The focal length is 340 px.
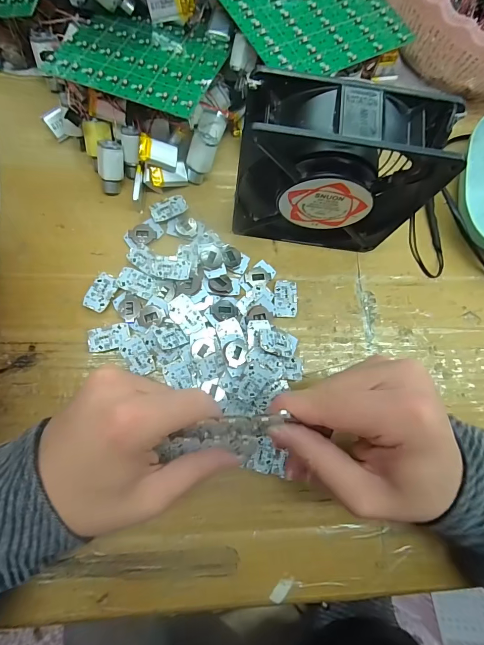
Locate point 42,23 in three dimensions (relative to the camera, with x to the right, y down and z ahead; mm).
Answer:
(-156, -233, 262)

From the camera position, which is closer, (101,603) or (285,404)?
(285,404)

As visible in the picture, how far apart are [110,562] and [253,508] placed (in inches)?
3.93

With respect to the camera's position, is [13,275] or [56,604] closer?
[56,604]

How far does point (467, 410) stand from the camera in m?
0.271

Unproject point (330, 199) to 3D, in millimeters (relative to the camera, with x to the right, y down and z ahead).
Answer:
(57, -79, 218)

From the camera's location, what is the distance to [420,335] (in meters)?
0.281

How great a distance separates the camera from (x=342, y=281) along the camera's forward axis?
285mm

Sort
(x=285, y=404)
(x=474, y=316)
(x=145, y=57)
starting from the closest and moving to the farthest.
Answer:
(x=285, y=404) → (x=145, y=57) → (x=474, y=316)

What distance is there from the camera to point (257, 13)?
250 millimetres

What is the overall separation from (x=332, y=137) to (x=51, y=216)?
0.730 feet

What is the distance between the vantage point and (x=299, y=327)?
0.895ft

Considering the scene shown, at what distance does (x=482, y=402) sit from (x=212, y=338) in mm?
220

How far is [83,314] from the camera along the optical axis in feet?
0.846

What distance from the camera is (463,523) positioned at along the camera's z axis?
0.174m

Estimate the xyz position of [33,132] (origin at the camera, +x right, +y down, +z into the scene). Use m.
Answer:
(-0.172, -0.156, 0.278)

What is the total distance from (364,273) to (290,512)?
0.637 ft

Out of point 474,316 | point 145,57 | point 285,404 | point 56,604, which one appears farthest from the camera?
point 474,316

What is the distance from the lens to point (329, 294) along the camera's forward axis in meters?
0.281

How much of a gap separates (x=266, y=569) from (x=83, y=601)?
0.120m

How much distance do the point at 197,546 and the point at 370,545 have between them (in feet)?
0.403

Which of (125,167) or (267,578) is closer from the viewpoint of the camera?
(267,578)

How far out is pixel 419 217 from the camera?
0.991 ft
